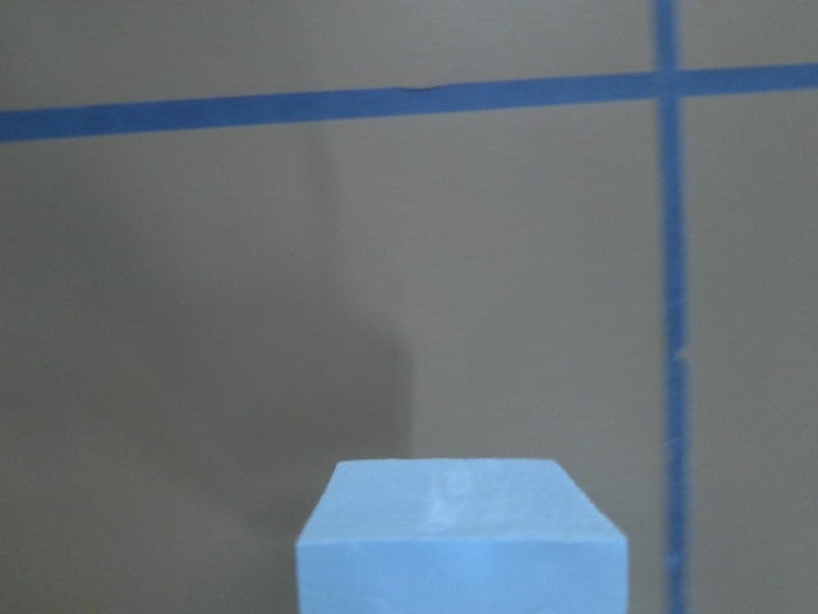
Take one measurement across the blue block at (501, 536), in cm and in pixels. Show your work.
Actual size ≈ 6.8 cm
Edge pixels: (300, 536), (624, 536)
Apparent size = 624 − 300 = 324 px
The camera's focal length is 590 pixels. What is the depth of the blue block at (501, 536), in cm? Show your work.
Distance from the camera = focal length × actual size / apparent size = 590 × 6.8 / 324 = 12.4 cm
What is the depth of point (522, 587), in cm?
12.3
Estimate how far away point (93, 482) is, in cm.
21.0
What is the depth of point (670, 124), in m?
0.231
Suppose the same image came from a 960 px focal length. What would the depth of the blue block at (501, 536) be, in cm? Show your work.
Distance from the camera = focal length × actual size / apparent size = 960 × 6.8 / 324 = 20.1 cm
